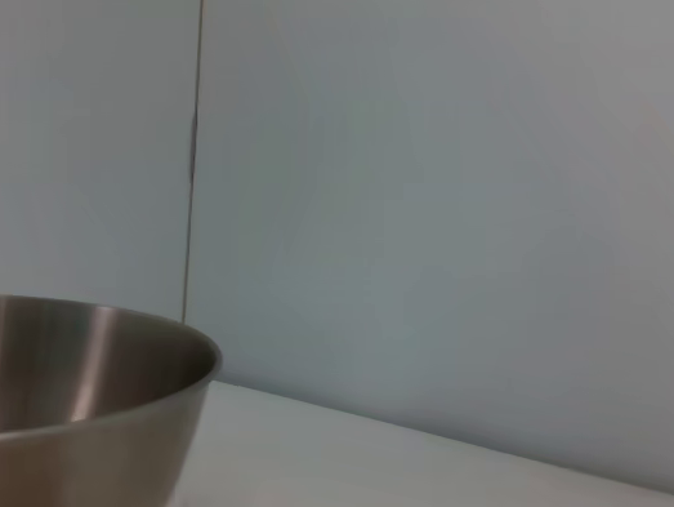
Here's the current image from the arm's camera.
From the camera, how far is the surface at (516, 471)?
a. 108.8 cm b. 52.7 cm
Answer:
b.
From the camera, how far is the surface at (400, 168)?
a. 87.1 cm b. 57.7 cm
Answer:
b.
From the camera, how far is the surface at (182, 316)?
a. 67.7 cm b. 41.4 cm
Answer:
a.
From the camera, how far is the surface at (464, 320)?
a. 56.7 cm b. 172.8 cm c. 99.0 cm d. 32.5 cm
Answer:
a.
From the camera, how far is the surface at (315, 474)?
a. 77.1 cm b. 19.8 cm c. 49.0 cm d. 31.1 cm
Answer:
c.
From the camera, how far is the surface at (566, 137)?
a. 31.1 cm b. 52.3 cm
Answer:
b.
